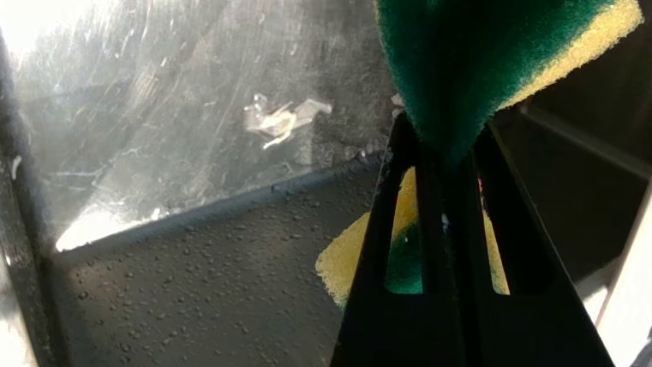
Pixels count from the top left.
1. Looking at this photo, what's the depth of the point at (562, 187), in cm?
46.9 centimeters
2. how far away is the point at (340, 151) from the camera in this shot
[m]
0.466 meters
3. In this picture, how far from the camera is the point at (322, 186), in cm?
45.8 centimeters
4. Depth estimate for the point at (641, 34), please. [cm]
45.3 centimeters
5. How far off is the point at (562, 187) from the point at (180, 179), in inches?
12.3 inches
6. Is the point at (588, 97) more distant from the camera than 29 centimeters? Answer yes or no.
yes
